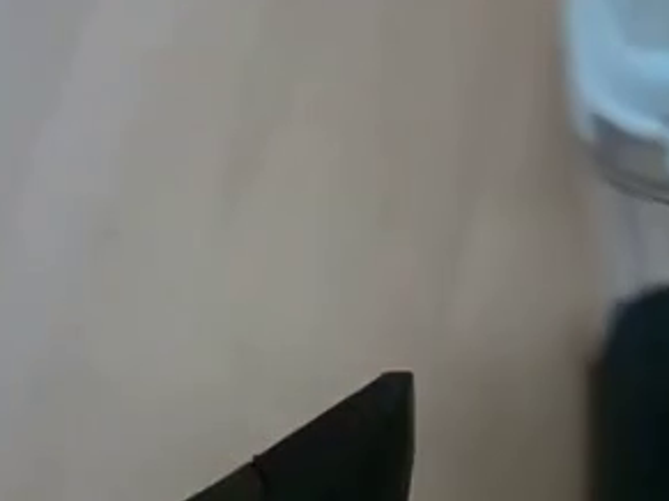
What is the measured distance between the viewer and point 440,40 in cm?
16.9

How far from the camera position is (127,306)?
0.539ft

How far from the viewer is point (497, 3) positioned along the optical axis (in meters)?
0.169

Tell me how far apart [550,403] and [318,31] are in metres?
0.097

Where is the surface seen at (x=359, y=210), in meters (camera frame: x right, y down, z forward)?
(0.006, -0.009, 0.162)

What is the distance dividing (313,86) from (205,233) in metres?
0.040

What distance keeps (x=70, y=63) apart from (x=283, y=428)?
0.310 feet

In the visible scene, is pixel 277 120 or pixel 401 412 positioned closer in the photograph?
pixel 401 412

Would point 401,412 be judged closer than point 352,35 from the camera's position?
Yes

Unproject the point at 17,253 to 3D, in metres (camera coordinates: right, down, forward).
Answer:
(-0.065, 0.001, 0.171)

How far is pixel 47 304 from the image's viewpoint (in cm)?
16.7

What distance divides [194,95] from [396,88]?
0.045 m

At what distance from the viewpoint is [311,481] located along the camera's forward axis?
2.86 inches

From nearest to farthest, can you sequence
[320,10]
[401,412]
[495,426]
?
[401,412] < [495,426] < [320,10]

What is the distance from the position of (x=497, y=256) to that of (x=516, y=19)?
0.184 feet

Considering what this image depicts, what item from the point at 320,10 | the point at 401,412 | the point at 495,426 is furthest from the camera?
the point at 320,10

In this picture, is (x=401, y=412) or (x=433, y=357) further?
(x=433, y=357)

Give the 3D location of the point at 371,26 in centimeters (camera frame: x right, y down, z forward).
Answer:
(0.9, -5.1, 17.2)

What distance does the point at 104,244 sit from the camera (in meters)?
0.168

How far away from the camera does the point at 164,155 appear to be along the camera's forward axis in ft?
0.563

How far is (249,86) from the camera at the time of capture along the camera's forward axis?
6.81 inches

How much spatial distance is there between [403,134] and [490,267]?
0.036 m

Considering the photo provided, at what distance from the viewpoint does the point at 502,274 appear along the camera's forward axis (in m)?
0.154
